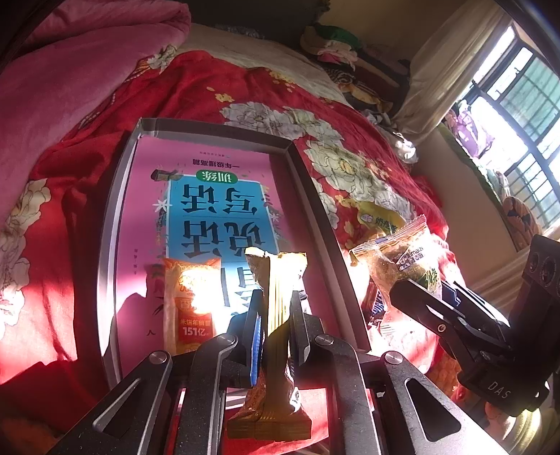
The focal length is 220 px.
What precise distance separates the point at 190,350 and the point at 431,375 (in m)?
0.367

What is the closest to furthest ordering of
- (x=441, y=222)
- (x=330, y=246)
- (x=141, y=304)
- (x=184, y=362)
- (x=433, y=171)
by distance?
1. (x=184, y=362)
2. (x=141, y=304)
3. (x=330, y=246)
4. (x=441, y=222)
5. (x=433, y=171)

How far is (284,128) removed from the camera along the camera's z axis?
0.376m

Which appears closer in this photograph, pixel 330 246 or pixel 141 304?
pixel 141 304

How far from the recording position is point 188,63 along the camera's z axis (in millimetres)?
396

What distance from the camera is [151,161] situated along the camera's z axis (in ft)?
0.711

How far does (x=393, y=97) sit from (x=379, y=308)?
1.930m

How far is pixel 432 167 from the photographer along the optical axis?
4.686 feet

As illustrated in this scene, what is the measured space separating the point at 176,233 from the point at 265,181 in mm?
136

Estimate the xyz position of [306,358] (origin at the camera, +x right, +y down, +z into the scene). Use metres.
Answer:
(0.010, 0.049, 0.073)

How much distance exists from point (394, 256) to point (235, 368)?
0.105m

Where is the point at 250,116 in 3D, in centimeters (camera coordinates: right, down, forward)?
(-5.2, -20.0, 36.5)

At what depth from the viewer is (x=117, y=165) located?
16.5 centimetres

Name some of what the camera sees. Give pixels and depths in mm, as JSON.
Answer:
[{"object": "grey tray", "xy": [120, 194], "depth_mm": 176}, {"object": "gold snack packet", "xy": [279, 280], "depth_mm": 113}]

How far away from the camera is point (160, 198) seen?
7.93 inches

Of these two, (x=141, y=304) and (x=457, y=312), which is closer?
(x=457, y=312)

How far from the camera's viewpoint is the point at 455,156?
1258 mm

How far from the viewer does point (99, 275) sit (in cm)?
11.7
